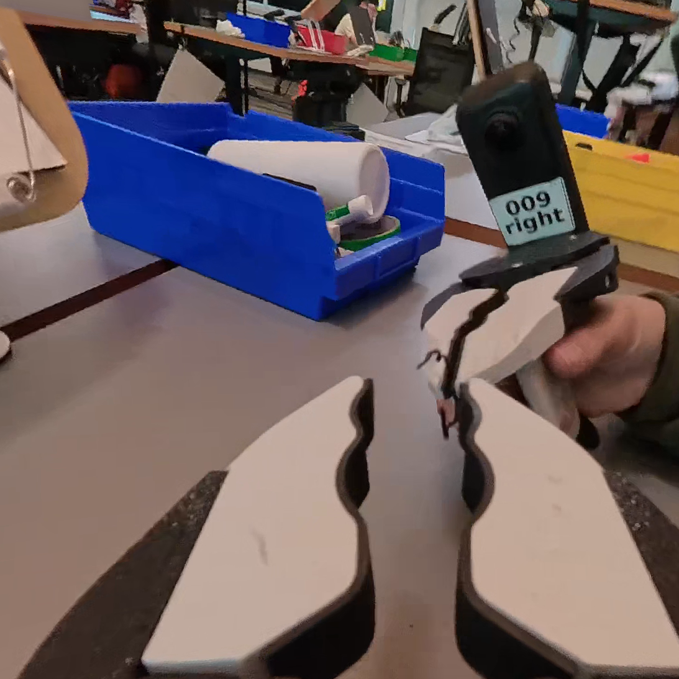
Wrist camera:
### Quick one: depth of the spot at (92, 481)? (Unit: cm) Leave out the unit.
25.9

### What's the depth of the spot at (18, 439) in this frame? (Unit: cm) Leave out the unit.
28.3

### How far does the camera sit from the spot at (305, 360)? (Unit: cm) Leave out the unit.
37.4

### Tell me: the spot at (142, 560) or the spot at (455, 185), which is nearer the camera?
spot at (142, 560)

